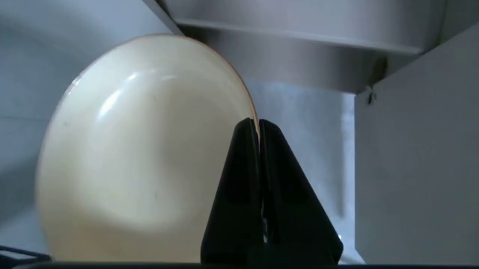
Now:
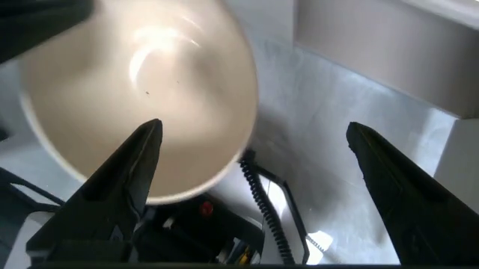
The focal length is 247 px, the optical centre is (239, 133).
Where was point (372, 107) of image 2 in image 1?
[297, 105]
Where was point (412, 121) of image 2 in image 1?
[331, 107]
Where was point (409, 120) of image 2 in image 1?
[328, 107]
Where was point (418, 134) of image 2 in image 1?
[339, 116]
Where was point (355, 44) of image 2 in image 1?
[260, 62]
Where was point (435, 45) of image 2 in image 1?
[317, 47]
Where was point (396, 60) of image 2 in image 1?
[294, 65]
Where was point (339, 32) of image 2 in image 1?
[245, 56]
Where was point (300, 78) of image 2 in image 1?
hidden
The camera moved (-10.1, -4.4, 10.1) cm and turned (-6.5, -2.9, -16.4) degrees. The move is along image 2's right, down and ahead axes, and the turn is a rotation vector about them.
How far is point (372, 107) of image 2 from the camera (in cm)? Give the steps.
Same point in image 1: (297, 105)
Lens distortion: small
Without the rotation = (297, 105) rotated by (6.5, 2.9, 16.4) degrees = (321, 96)
Shift in x = 321 - 372 = -51 px
Pixels from centre = 321 - 239 = 82 px
Depth = (focal length × move right - pixels from centre × move ahead) / shift = (247 × (-10.1) - 82 × 10.1) / (-51) = (-2494.7 - 828.2) / (-51) = -3322.9 / (-51) = 65.2 cm
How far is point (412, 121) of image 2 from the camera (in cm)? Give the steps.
Same point in image 1: (331, 107)
Lens distortion: small
Without the rotation = (331, 107) rotated by (6.5, 2.9, 16.4) degrees = (354, 108)
Shift in x = 354 - 412 = -58 px
Pixels from centre = 354 - 239 = 115 px
Depth = (focal length × move right - pixels from centre × move ahead) / shift = (247 × (-10.1) - 115 × 10.1) / (-58) = (-2494.7 - 1161.5) / (-58) = -3656.2 / (-58) = 63.0 cm
